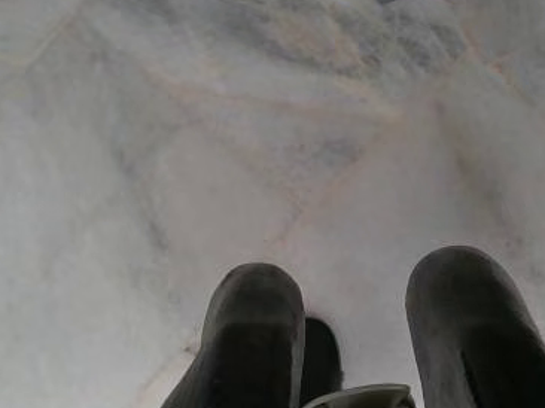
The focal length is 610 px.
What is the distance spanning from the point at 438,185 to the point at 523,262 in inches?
4.92

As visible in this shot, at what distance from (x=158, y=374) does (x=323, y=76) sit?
360 mm

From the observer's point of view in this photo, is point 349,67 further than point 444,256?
Yes

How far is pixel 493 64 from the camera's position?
65.6 centimetres

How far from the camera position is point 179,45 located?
26.24 inches

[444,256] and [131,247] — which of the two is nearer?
[444,256]

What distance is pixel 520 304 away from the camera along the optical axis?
0.311ft

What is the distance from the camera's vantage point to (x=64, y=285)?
2.105ft

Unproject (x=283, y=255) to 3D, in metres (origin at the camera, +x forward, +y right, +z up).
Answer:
(0.638, 0.013, -0.055)

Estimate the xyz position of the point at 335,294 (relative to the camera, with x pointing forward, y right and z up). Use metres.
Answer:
(0.632, 0.067, -0.096)

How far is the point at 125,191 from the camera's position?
0.65 m

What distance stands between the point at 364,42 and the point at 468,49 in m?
0.11

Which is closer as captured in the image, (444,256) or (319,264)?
(444,256)

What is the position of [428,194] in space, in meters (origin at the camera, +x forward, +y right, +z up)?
(0.642, 0.167, 0.010)

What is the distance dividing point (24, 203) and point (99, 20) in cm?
20.8

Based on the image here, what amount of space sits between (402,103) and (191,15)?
243mm

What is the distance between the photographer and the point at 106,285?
640 millimetres

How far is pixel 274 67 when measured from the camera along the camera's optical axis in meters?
0.66

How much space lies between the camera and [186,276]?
63.9 centimetres

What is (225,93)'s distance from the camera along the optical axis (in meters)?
0.66

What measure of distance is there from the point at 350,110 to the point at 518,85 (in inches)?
7.34
